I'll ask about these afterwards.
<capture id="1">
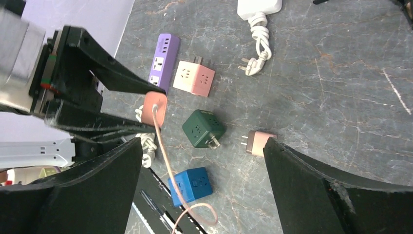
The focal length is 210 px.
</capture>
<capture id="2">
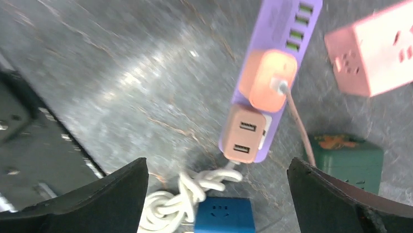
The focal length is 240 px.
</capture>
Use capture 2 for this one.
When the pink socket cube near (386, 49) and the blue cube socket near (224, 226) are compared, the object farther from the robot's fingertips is the pink socket cube.
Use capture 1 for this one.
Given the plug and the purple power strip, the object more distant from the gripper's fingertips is the purple power strip.
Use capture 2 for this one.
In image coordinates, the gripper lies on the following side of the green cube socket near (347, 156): left.
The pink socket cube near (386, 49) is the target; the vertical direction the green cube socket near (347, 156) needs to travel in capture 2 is up.
